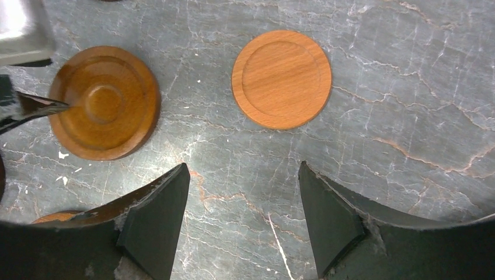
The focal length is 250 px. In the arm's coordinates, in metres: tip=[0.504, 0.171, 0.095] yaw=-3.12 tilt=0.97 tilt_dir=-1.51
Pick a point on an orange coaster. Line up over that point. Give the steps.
Orange coaster: at (281, 72)
Spot straight below the gripper: (250, 166)
Offset right in the picture ≈ 0.028 m
Offset up in the picture ≈ 0.084 m
Picture right, in the arm's axes = (cos(yaw), sin(yaw)) = (cos(-3.12), sin(-3.12)) = (-1.000, -0.022)
Picture up, in the arm's axes = (-sin(yaw), cos(yaw)) = (0.022, -1.000)
Move = offset right × picture right + offset up × picture up = 0.028 × (-1.000, -0.022) + 0.084 × (0.022, -1.000) = (-0.026, -0.085) m
New position = tip + move = (0.504, 0.171) + (-0.026, -0.085) = (0.478, 0.086) m
Length of the move = √((-0.026)² + (-0.085)²) = 0.089 m
Lined up before the move (within 0.02 m)? 0.089 ≥ 0.02, so no
